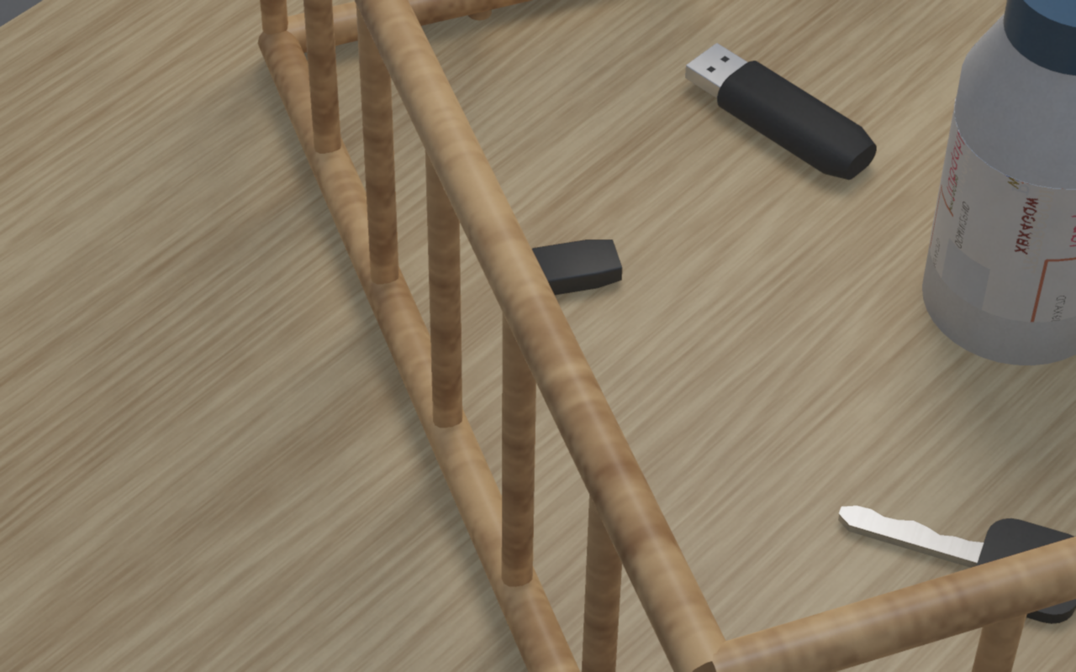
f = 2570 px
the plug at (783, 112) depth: 632 millimeters.
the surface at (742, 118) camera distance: 639 millimeters.
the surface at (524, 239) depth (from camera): 474 millimeters.
